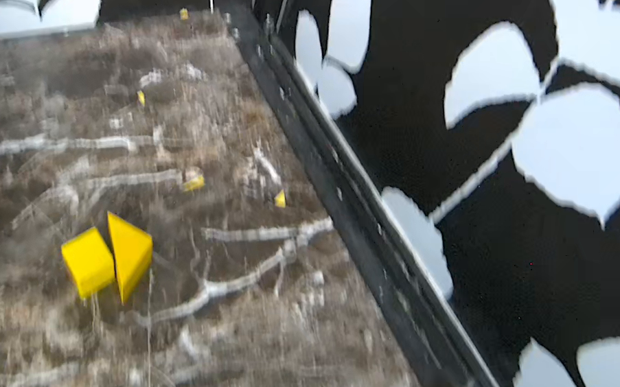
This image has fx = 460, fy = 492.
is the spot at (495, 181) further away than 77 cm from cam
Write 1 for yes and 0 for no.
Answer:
0
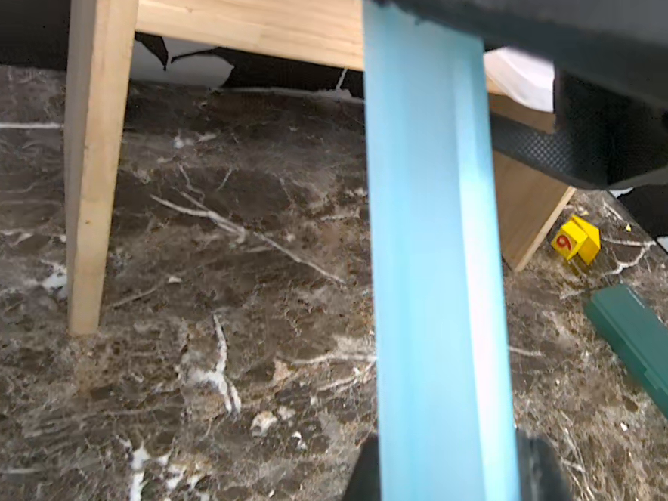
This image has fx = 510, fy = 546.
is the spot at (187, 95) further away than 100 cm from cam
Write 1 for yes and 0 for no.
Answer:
0
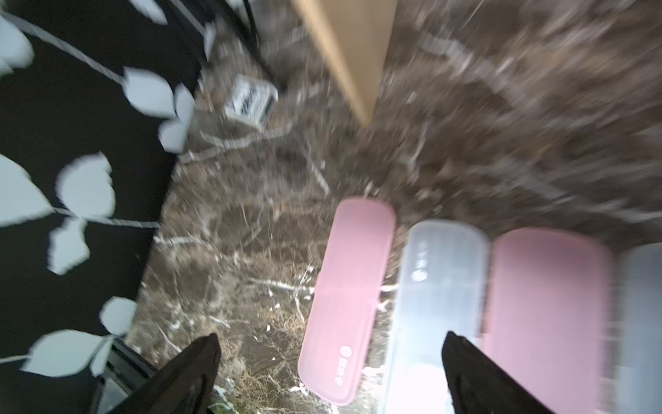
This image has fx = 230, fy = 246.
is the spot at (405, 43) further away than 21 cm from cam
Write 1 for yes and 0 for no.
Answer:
1
